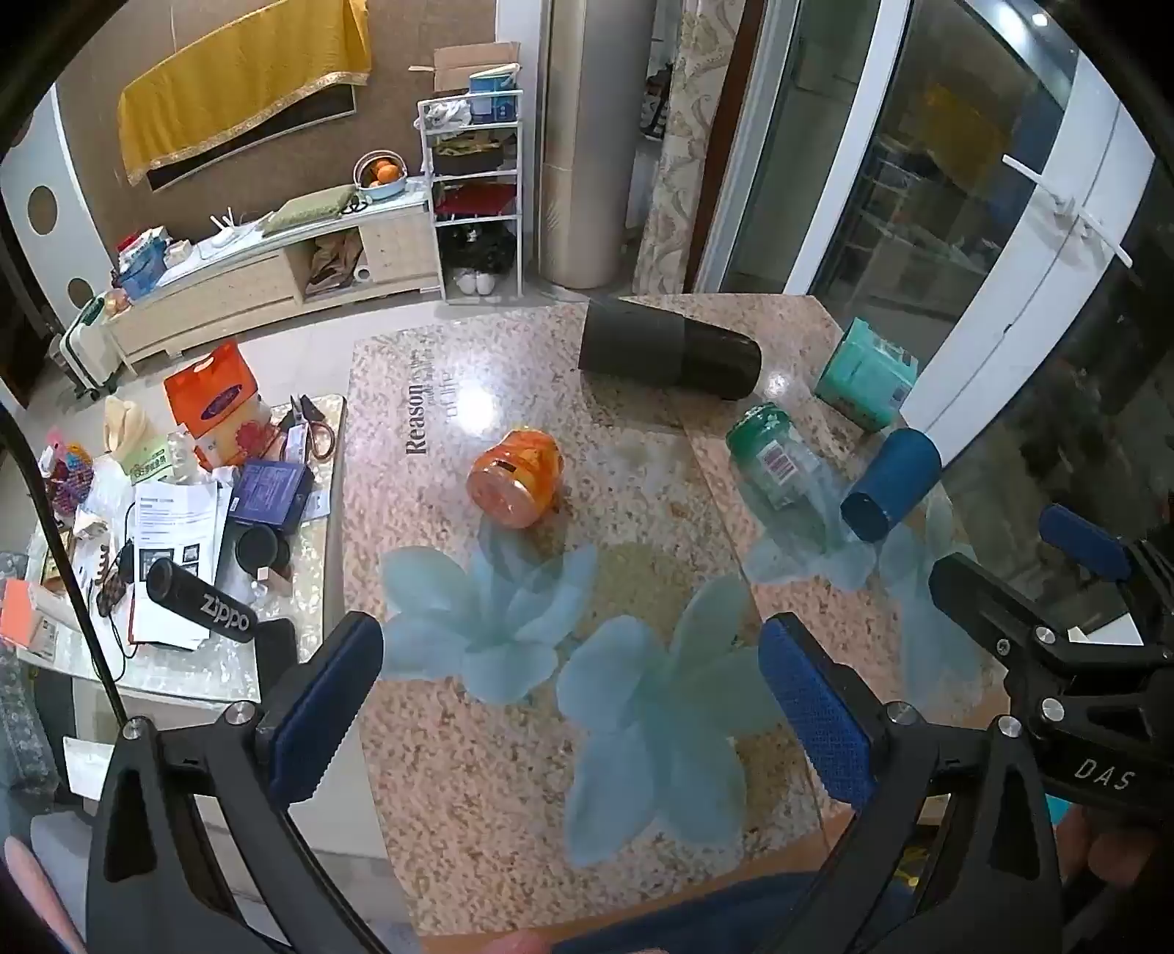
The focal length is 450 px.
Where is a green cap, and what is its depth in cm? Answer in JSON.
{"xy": [759, 425], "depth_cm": 36.4}
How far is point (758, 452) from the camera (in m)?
0.364
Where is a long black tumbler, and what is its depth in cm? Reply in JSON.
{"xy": [668, 351], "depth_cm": 39.7}
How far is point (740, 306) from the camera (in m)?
0.547
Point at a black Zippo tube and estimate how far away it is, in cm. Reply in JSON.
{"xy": [199, 600], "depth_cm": 43.0}
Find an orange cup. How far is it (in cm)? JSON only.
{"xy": [516, 478], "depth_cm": 31.6}
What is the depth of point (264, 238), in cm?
121.8
